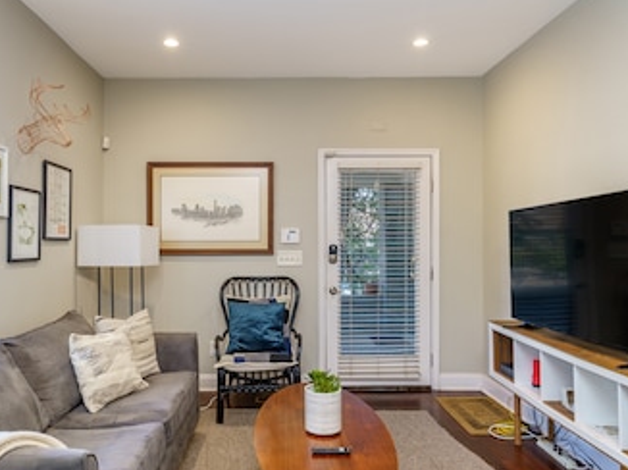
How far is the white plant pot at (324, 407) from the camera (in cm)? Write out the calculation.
Endpoints: (312, 384), (312, 435)
Real size ≈ 22.7 cm
Apparent size = 435 − 384 = 51 px
Focal length ≈ 480 px
Distance from the camera = focal length × real size / apparent size = 480 × 22.7 / 51 = 213.6 cm
